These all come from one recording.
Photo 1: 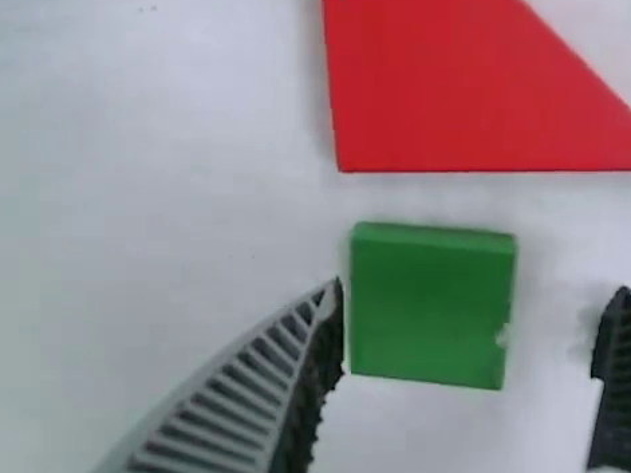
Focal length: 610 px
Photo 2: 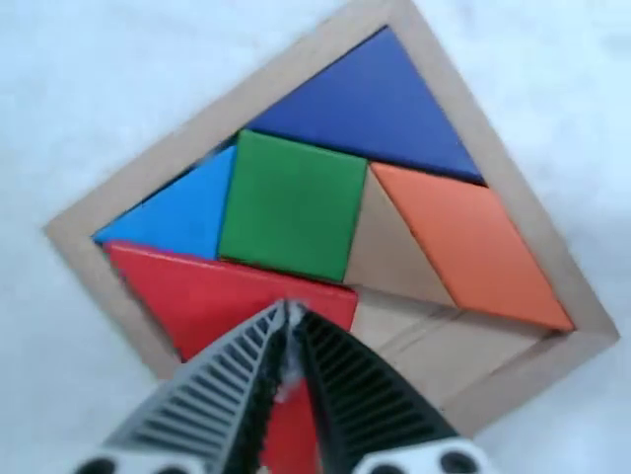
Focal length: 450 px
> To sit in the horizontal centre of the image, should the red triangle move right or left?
Right.
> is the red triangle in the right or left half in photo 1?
Right.
